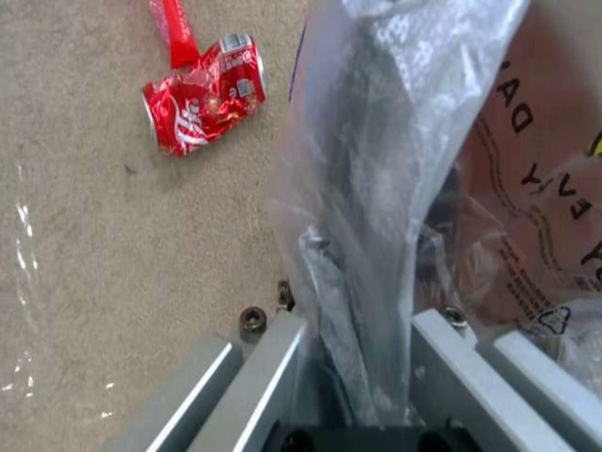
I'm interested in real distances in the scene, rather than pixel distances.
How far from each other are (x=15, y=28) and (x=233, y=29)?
21.5 centimetres

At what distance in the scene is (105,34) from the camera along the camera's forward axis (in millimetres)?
322

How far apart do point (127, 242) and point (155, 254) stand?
0.095 ft

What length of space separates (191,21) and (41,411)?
0.351 m

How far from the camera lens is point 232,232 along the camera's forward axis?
0.362 meters

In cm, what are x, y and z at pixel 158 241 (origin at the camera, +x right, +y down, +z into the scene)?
(-15.8, 1.6, 33.5)

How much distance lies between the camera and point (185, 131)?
1.076 ft

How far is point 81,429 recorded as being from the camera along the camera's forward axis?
0.307m

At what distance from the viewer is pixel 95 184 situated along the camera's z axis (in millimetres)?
316

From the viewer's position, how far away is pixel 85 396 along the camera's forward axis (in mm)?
309

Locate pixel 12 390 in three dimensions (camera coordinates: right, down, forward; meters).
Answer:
(-0.278, 0.121, 0.290)

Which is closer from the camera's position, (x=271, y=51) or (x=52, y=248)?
(x=52, y=248)

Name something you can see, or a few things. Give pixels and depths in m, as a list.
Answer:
- crushed red can (204, 93): 0.328 m

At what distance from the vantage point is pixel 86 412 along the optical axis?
0.309 metres

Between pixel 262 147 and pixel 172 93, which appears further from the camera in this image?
pixel 262 147

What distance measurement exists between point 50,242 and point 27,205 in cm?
3.3

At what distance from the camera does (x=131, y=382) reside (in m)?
0.324

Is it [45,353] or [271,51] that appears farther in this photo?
[271,51]
